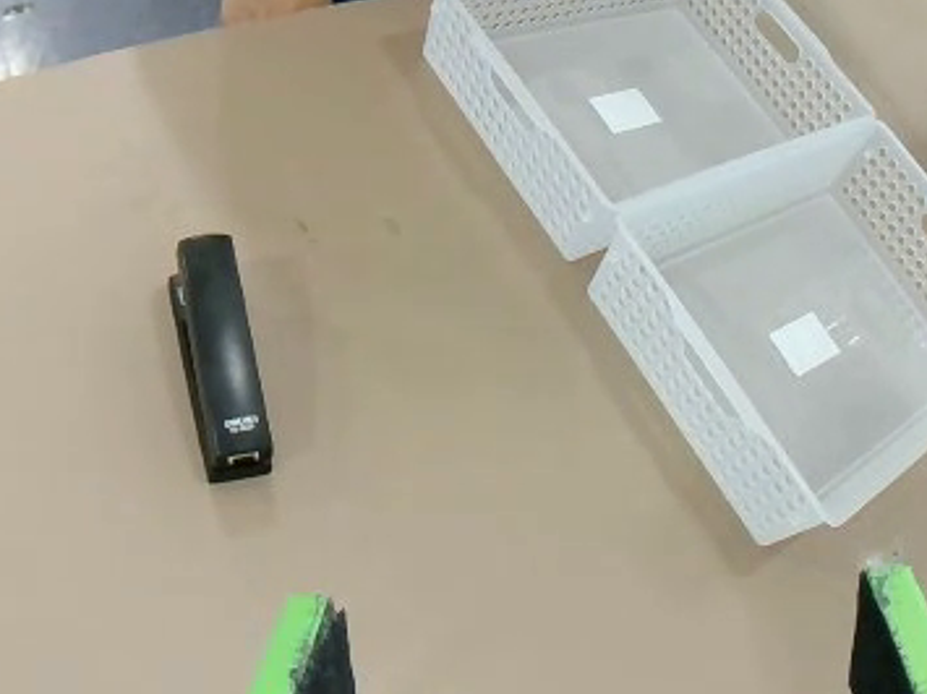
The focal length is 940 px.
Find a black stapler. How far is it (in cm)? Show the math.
Position in the image: (220, 353)
Edges: (195, 235), (242, 478)
Apparent size = sqrt((242 - 195)^2 + (478 - 235)^2) = 248 px
Real size ≈ 12.1 cm
Distance from the camera = focal length * real size / apparent size = 940 * 12.1 / 248 = 45.9 cm
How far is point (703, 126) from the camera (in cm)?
71.4
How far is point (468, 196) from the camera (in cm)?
58.7
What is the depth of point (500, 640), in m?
0.45
